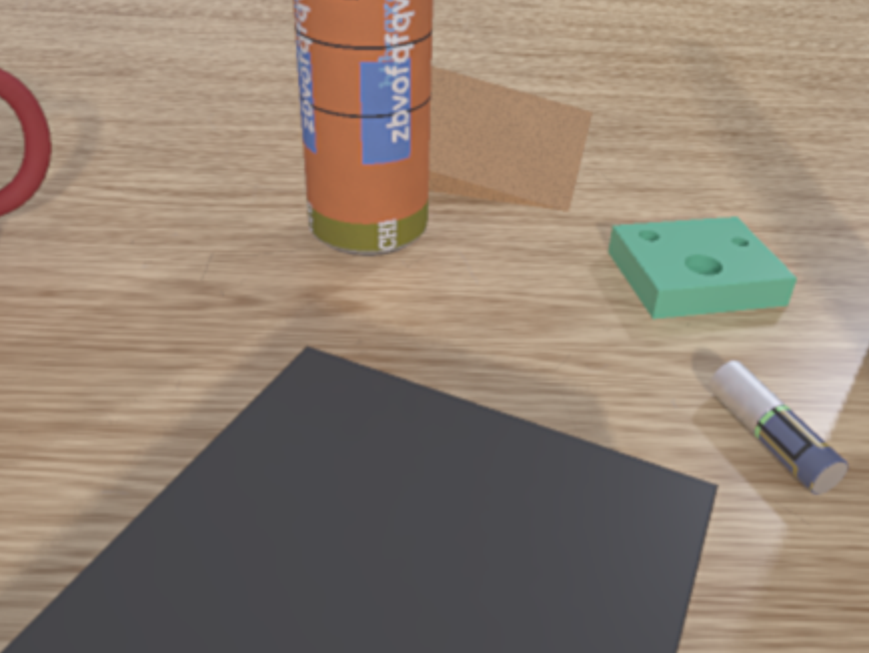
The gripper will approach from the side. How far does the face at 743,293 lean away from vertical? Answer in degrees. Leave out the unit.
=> 1
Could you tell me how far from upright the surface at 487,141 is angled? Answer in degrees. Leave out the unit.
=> 81
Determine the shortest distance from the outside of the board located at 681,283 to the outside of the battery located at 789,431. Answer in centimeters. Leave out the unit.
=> 4.3
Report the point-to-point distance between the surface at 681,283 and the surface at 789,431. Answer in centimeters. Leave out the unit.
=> 8.2
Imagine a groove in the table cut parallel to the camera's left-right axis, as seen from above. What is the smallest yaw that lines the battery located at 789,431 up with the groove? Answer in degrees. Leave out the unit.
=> 68
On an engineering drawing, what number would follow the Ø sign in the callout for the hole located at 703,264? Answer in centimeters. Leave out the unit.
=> 1.6
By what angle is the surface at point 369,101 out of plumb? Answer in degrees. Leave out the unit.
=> 0
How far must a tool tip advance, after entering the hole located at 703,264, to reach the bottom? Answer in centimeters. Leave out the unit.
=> 0.6
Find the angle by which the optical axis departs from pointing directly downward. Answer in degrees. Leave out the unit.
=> 53
